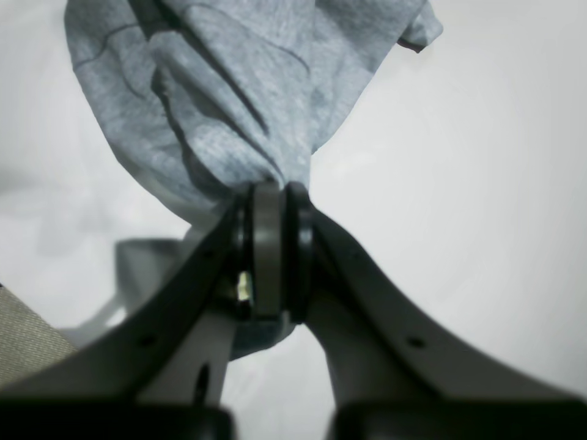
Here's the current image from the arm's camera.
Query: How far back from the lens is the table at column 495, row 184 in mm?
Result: 384 millimetres
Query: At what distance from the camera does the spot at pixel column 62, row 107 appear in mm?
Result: 208 millimetres
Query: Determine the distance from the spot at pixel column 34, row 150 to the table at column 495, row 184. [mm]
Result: 429 millimetres
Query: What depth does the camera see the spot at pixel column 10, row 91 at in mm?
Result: 197 millimetres
